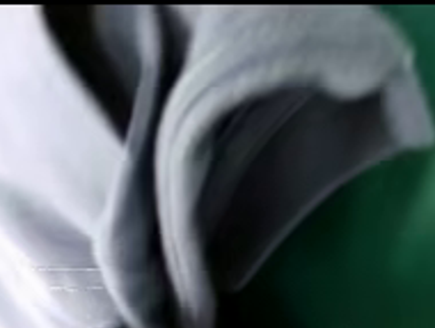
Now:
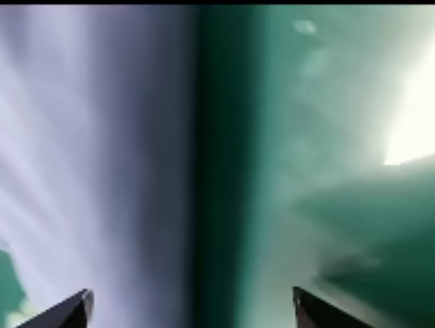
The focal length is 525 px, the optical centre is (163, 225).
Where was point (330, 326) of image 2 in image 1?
on the gripper
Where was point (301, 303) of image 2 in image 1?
on the gripper
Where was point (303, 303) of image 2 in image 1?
on the gripper
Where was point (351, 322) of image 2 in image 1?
on the gripper
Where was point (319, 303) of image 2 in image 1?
on the gripper
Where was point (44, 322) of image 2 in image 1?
on the gripper
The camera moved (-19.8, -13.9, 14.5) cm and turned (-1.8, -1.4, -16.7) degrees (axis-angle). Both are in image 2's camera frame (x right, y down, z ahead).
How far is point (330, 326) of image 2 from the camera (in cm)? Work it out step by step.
Same point in image 1: it moves with the camera, so can't triangulate
Estimated depth ≈ 13.8 cm
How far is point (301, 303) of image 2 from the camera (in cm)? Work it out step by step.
Same point in image 1: it moves with the camera, so can't triangulate
Estimated depth ≈ 16.2 cm
